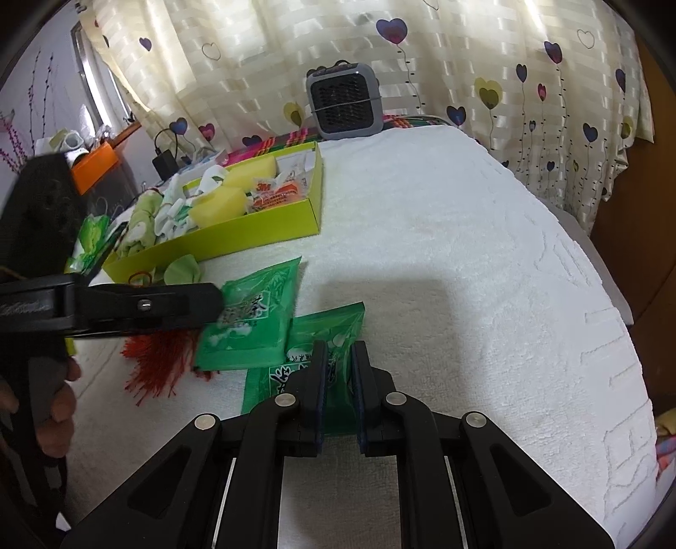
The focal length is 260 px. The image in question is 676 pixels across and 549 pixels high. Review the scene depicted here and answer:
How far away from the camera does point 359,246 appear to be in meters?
0.189

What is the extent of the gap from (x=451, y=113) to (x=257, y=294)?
1.691 feet

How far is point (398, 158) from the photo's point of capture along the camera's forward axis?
27.5 cm

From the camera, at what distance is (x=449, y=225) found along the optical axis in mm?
184

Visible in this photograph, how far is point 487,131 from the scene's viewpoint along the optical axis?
0.450 meters

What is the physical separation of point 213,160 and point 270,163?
0.923 feet

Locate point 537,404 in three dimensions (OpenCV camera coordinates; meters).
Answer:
(0.097, 0.059, 0.087)

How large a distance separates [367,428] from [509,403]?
0.079 metres

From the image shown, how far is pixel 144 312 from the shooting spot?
84 mm

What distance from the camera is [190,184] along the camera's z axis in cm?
30.9

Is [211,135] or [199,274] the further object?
[211,135]

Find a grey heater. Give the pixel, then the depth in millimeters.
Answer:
(344, 103), 338 millimeters

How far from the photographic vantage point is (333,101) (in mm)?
343

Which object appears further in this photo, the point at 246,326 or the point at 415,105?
the point at 415,105

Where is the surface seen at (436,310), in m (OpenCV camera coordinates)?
(0.057, 0.015, 0.140)

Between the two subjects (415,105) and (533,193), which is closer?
(415,105)

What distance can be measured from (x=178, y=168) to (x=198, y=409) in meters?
0.613

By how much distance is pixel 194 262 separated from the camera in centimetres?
20.6
